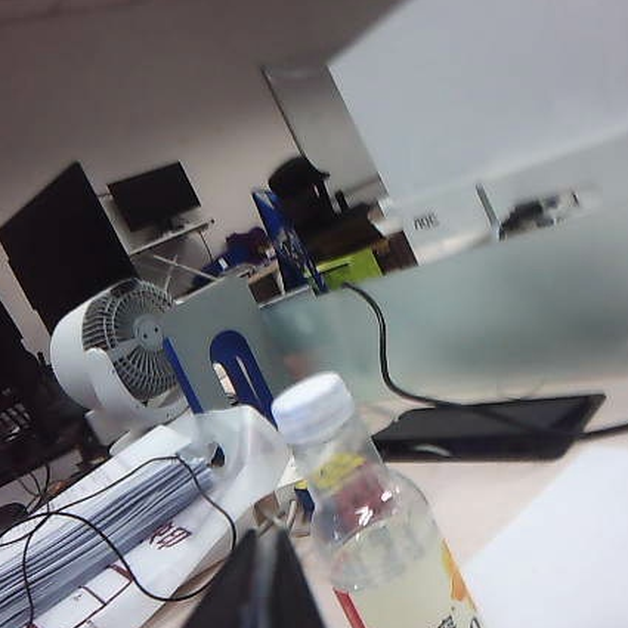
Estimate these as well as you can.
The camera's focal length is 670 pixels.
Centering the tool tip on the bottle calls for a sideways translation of 3cm right.
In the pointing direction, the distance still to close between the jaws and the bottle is 15cm.
